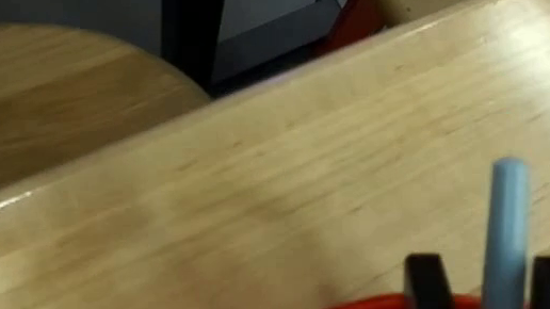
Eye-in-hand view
Input: the depth at the pen (cm)? Digits only.
Output: 17.1
